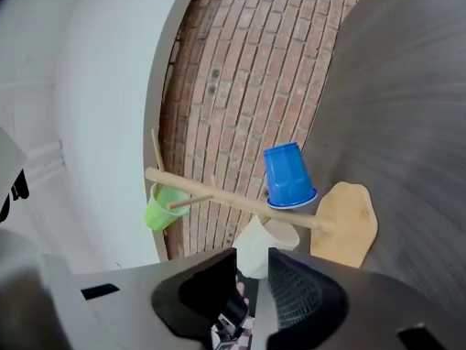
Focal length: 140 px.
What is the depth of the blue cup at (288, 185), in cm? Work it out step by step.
True size ≈ 8.0 cm
Opposite edges: (278, 146), (295, 207)
Apparent size = √((295 - 278)² + (207 - 146)²) = 63 px
Depth = focal length · true size / apparent size = 140 · 8.0 / 63 = 17.8 cm
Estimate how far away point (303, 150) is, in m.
0.56
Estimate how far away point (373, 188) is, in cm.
16.1
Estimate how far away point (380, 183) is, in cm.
14.9
